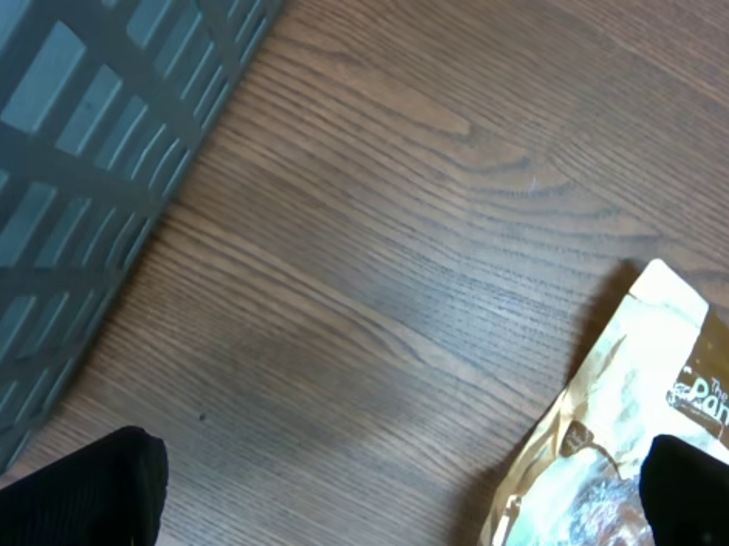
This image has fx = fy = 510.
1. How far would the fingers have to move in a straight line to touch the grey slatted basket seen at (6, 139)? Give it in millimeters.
approx. 118 mm
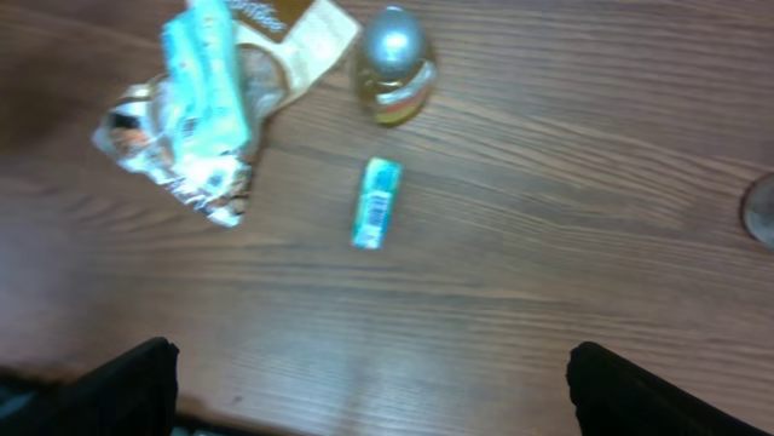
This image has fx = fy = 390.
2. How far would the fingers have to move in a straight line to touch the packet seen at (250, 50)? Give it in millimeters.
approx. 305 mm
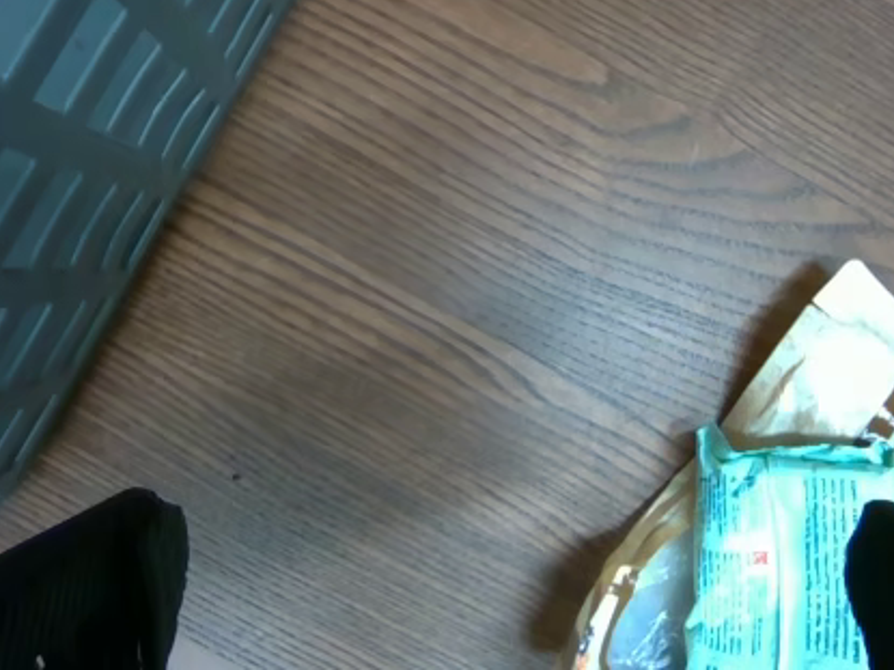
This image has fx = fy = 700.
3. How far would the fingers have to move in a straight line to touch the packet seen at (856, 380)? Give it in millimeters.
approx. 217 mm
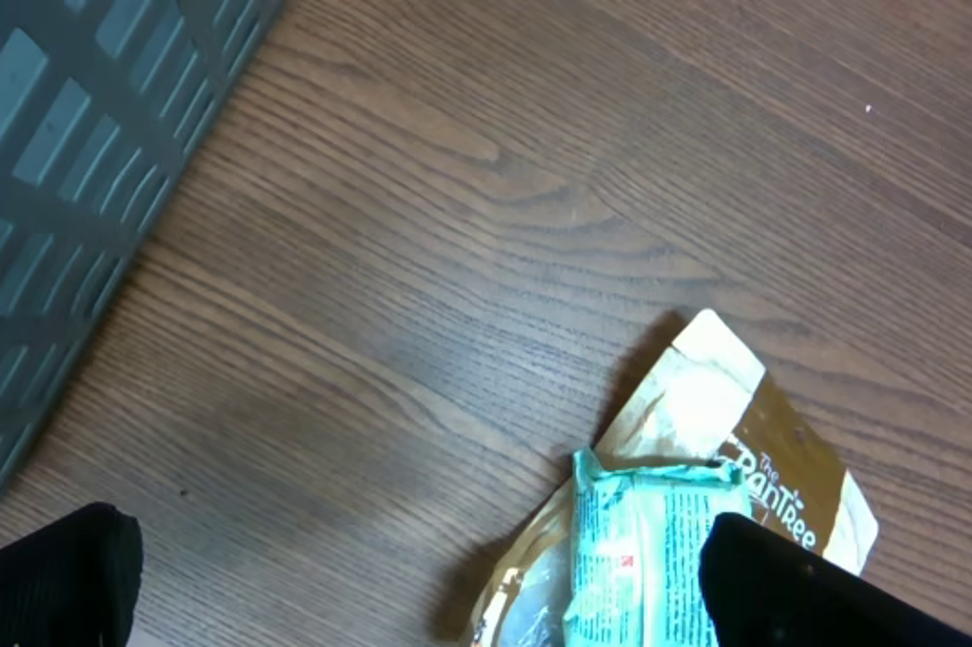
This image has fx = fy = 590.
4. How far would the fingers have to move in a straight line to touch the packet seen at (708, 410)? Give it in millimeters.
approx. 216 mm
